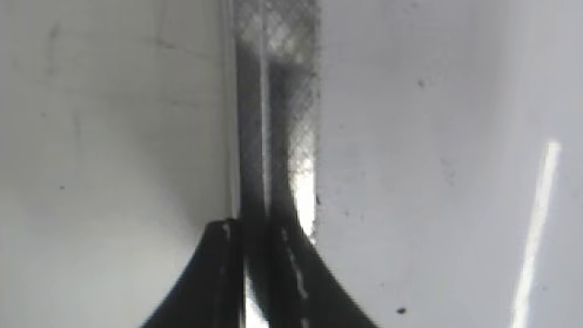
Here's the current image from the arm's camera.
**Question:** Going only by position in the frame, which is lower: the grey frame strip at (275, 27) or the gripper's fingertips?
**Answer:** the gripper's fingertips

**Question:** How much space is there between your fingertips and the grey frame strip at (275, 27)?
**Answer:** roughly 5.3 cm

